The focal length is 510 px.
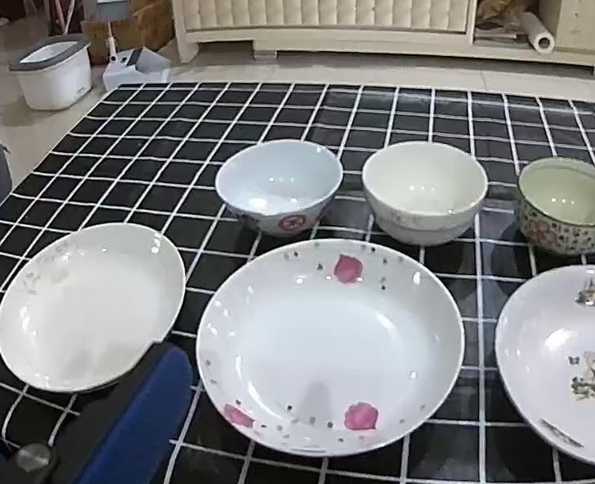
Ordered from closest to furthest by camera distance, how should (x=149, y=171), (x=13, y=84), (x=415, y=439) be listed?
(x=415, y=439) < (x=149, y=171) < (x=13, y=84)

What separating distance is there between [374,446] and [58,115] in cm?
180.5

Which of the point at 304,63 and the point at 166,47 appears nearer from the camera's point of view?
the point at 304,63

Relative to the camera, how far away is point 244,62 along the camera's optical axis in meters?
1.84

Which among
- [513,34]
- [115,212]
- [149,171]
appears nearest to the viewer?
[115,212]

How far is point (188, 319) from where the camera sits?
1.330ft

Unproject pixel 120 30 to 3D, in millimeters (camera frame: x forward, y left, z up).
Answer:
(1793, 737, 806)

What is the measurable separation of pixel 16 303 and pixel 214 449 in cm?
22.6

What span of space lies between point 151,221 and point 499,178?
36.9cm

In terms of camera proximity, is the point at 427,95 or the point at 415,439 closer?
the point at 415,439

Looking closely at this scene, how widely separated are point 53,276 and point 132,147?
237 mm

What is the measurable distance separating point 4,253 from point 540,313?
528 mm

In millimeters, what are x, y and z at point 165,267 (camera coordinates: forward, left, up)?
(420, 114, -22)

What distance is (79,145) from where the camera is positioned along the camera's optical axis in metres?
0.64

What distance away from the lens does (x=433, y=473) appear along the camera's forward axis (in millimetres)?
287

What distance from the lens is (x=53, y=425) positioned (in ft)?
1.10

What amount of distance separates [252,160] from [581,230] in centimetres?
30.7

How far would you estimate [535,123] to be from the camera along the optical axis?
1.915ft

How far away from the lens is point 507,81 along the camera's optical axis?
1577 mm

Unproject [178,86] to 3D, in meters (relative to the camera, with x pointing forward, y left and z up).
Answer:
(0.740, 0.190, 0.234)

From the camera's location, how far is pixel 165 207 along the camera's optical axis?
51.9 centimetres

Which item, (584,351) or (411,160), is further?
(411,160)

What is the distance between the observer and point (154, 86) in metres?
0.75
